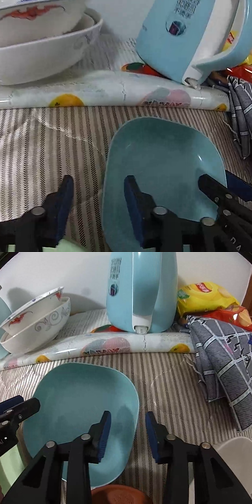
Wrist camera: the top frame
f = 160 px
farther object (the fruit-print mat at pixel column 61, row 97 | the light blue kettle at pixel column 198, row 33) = the light blue kettle
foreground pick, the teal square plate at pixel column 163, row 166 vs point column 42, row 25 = point column 42, row 25
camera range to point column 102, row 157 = 158 millimetres
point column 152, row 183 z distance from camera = 158 millimetres
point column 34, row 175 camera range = 126 millimetres
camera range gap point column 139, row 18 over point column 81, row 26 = 128 millimetres
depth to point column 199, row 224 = 71 millimetres
